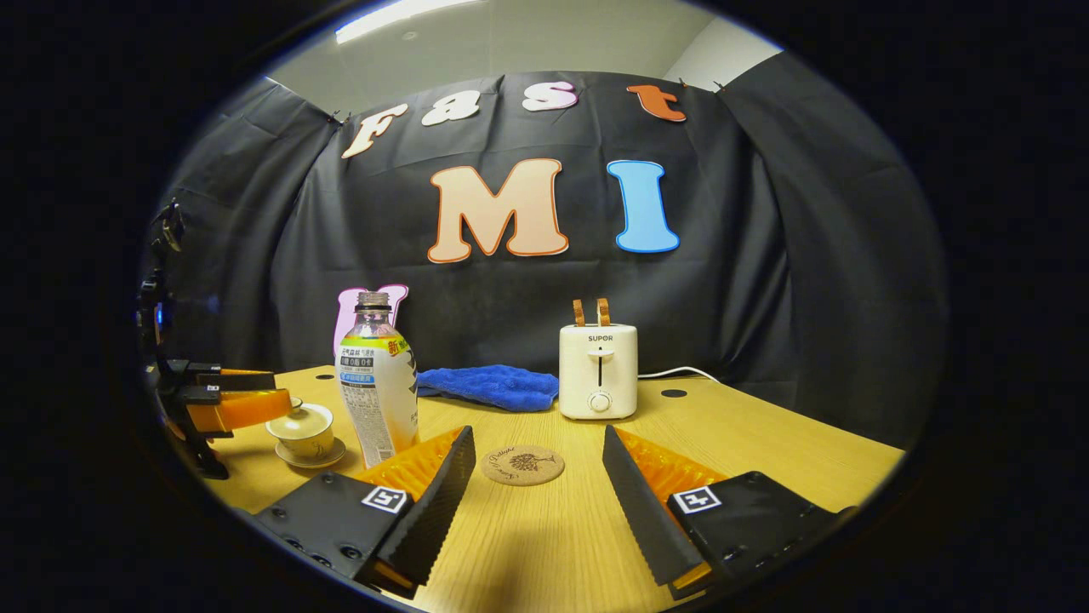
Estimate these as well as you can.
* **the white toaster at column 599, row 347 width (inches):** 5
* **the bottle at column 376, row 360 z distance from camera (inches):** 7
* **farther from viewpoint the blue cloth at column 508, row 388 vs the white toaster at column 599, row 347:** blue cloth
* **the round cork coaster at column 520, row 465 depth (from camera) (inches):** 11
